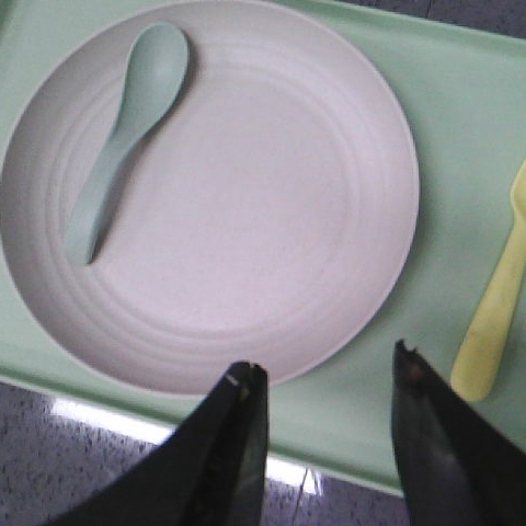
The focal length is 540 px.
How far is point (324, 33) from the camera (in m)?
0.306
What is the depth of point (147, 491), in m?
0.069
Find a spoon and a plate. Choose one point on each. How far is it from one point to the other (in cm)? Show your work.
Spoon: at (159, 55), depth ≈ 31.4 cm
Plate: at (256, 246), depth ≈ 30.6 cm
Offset in the image plane ≈ 12.4 cm
Depth offset = 31.4 - 30.6 = 0.8 cm
Straight-line distance = √(offset in the image plane² + depth offset²) = √(12.4² + 0.8²) = 12.4 cm
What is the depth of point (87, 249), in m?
0.297
